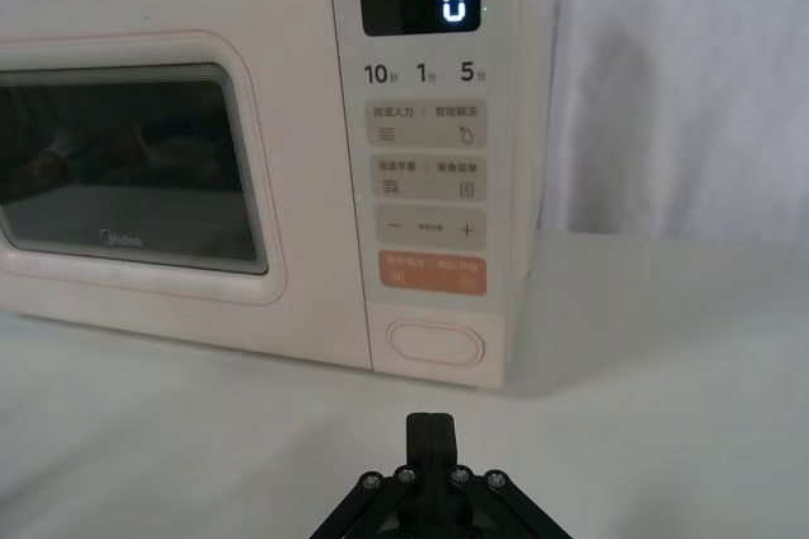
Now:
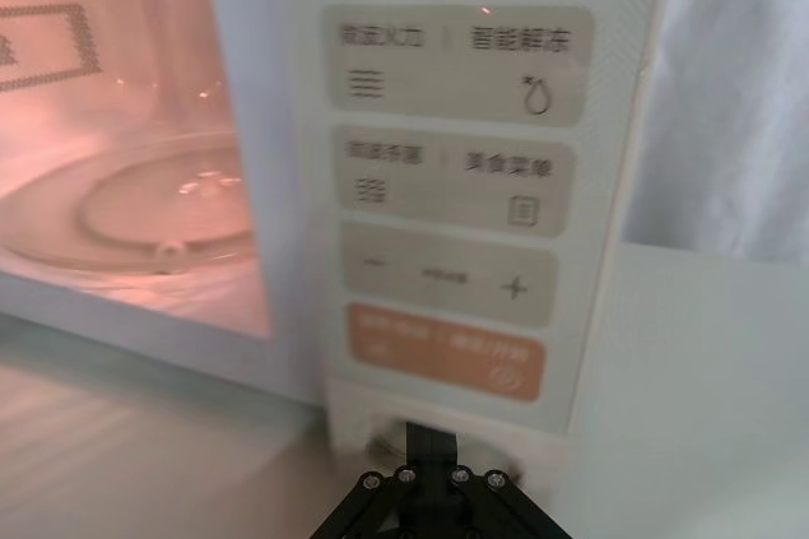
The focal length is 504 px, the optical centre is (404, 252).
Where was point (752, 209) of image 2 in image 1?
[659, 201]
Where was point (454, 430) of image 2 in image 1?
[442, 321]
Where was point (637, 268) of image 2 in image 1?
[571, 247]
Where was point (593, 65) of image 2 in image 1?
[488, 121]
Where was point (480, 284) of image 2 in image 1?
[449, 230]
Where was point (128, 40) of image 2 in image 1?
hidden
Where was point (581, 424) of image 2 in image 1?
[527, 341]
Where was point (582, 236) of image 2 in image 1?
[495, 199]
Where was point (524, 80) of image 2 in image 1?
[460, 129]
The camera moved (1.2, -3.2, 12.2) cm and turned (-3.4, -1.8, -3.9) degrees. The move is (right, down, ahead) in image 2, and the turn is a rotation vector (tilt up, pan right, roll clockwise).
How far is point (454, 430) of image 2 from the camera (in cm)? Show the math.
Match in image 1: (442, 321)
Lens distortion: small
With the camera's turn undone = (442, 321) rotated by (3.4, 1.8, 3.9) degrees = (454, 294)
Shift in y = 294 - 430 = -136 px
Pixels from centre = 294 - 252 = 42 px
Depth = (focal length * move down - pixels from centre * move ahead) / shift = (504 * (-3.2) - 42 * 12.2) / (-136) = (-1612.8 - 512.4) / (-136) = -2125.2 / (-136) = 15.6 cm
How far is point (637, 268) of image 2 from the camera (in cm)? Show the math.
Match in image 1: (571, 247)
Lens distortion: small
With the camera's turn undone = (571, 247) rotated by (3.4, 1.8, 3.9) degrees = (590, 229)
Shift in x = 590 - 637 = -47 px
Pixels from centre = 590 - 404 = 186 px
Depth = (focal length * move right - pixels from centre * move ahead) / shift = (504 * 1.2 - 186 * 12.2) / (-47) = (604.8 - 2269.2) / (-47) = -1664.4 / (-47) = 35.4 cm
